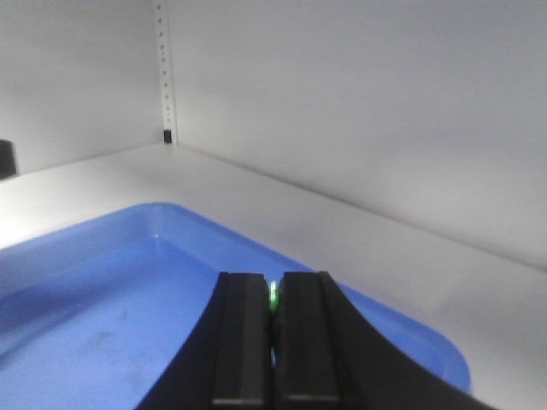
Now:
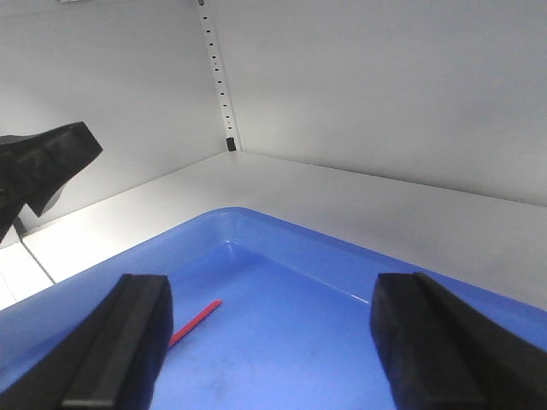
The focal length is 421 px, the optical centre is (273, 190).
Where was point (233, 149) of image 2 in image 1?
[169, 141]
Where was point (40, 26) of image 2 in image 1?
out of view
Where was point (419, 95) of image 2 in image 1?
[352, 122]
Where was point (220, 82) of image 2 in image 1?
[164, 73]
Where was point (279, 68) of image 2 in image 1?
[226, 71]
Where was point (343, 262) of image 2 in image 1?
[265, 269]
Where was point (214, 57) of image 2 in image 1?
[162, 47]
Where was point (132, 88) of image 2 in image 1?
[69, 64]
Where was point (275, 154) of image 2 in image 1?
[211, 153]
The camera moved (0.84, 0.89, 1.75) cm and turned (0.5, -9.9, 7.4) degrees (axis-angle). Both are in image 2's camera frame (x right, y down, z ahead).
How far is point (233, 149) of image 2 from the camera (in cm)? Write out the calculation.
Same point in image 1: (169, 141)
Lens distortion: small
With the camera's turn undone = (169, 141) rotated by (-0.5, 9.9, -7.4) degrees = (239, 155)
Disparity in x = 239 - 233 = 6 px, too small to triangulate
Estimated depth ≈ 72.4 cm
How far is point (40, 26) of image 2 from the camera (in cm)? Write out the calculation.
Same point in image 1: out of view, so can't triangulate
Estimated depth ≈ 52.4 cm
